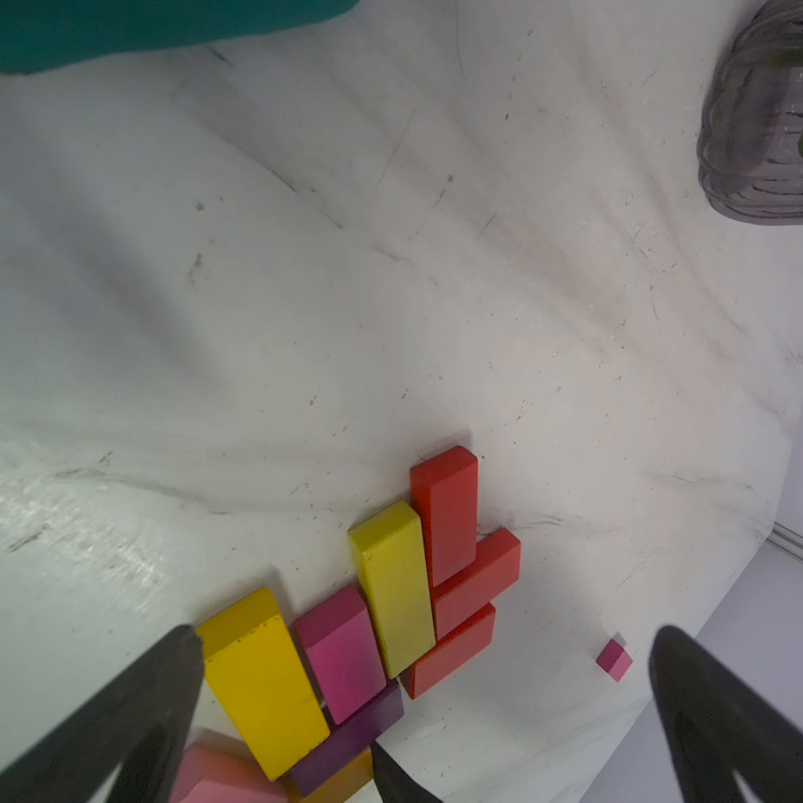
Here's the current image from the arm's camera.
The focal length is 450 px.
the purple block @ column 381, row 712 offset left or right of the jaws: Left: 2.5cm
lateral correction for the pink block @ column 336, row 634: Left
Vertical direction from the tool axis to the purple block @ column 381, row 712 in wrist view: Down
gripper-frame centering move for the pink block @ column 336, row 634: Left: 3.9cm / down: 7.9cm
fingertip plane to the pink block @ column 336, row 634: 6.3cm
